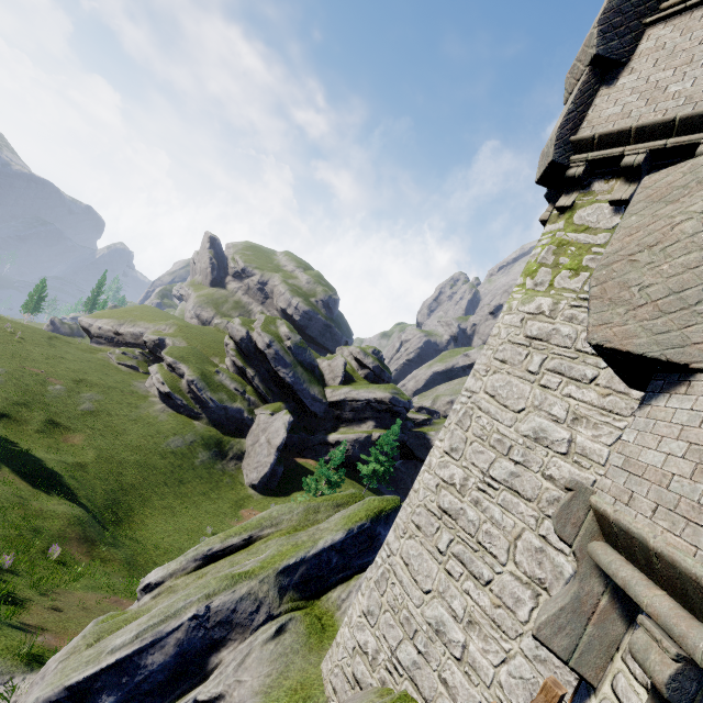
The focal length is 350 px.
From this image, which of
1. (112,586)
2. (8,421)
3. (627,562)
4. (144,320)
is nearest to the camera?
(627,562)

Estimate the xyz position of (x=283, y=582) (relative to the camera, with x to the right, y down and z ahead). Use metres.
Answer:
(-1.71, 5.84, 8.88)

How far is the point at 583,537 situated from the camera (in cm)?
310

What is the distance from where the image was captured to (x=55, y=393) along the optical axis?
115ft

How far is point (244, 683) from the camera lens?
299 inches

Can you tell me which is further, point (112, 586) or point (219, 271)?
point (219, 271)

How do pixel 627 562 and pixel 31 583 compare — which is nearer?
pixel 627 562

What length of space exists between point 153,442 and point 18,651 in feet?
91.0

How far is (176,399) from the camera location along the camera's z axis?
1683 inches

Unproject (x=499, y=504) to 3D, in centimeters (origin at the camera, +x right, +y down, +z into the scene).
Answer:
(248, 258, 591)

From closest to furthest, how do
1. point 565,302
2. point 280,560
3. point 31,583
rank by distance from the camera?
point 565,302 < point 280,560 < point 31,583

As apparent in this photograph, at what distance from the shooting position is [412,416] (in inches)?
2125

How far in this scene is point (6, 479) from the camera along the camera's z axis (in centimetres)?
2267

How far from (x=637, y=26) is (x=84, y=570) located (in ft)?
98.7

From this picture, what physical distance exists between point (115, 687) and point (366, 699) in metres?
5.60

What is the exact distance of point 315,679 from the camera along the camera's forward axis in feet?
24.0

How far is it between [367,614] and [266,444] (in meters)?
36.4

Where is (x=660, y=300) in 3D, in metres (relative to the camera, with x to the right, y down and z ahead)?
(2.62, -0.43, 2.97)

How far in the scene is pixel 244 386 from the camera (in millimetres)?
48406

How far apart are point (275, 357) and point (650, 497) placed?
153ft

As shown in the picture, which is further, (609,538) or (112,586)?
(112,586)

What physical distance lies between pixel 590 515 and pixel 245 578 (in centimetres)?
853

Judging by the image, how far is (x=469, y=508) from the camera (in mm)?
6258
